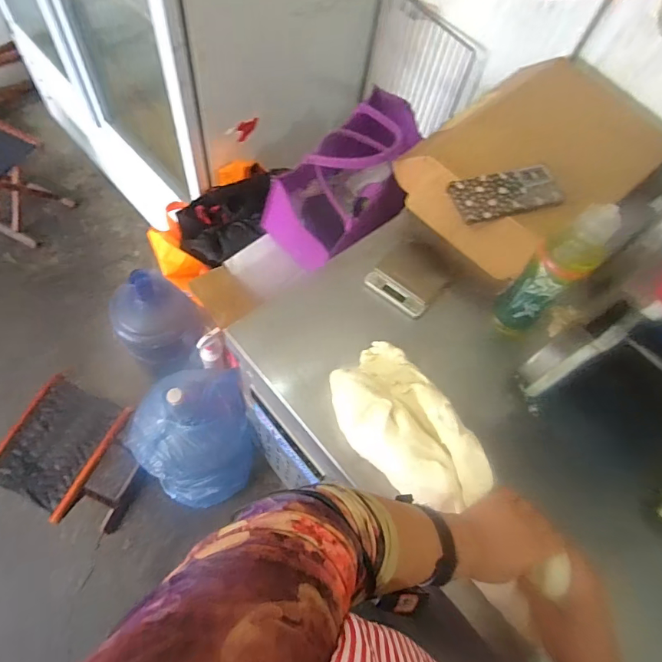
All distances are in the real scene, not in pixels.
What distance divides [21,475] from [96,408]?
22.8 cm

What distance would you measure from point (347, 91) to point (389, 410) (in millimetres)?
1050

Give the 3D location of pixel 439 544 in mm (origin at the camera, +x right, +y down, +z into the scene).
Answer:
(99, 199, 407)

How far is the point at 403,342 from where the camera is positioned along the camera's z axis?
711mm

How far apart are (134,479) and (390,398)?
3.355ft

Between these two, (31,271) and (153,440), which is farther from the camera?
(31,271)

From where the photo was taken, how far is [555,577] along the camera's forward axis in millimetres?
470

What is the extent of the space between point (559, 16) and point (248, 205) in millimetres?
668

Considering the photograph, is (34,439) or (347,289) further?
(34,439)

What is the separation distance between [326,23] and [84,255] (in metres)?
1.152

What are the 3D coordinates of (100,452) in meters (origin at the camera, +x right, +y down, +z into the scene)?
(-0.564, 0.300, 1.018)

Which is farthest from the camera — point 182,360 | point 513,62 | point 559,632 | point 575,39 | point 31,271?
point 31,271

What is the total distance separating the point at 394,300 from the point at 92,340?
51.54 inches

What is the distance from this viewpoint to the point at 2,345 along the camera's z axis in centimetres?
148.9

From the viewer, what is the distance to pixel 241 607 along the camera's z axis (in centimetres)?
18.6

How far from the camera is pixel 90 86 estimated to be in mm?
1307

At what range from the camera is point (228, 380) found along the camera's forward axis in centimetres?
107.8

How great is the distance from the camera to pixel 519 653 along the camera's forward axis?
518 millimetres

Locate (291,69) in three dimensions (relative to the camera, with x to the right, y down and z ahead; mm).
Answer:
(-98, -607, 1100)

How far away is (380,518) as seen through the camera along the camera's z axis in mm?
355

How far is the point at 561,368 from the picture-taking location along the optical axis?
586 mm

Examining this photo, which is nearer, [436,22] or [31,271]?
[436,22]

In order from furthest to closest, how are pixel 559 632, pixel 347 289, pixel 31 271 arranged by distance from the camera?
pixel 31 271, pixel 347 289, pixel 559 632
